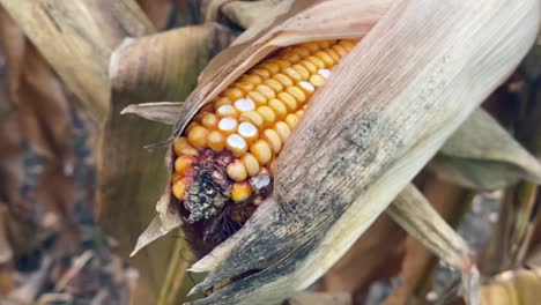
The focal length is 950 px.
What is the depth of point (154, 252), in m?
0.525
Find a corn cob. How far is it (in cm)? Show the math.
Location: (247, 132)
Edge pixels: (185, 213), (321, 42)
Apparent span = √((321 - 185)² + (213 - 42)²) = 218 px
True span ≈ 8.7 cm
Depth = focal length × true span / apparent span = 950 × 8.7 / 218 = 37.9 cm
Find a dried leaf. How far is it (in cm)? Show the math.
Location: (164, 61)
Edge pixels: (112, 84), (229, 34)
Apparent span = √((229 - 112)² + (84 - 34)²) = 127 px
True span ≈ 6.4 cm
Depth = focal length × true span / apparent span = 950 × 6.4 / 127 = 47.9 cm
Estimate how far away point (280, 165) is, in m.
0.375
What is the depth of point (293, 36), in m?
0.415
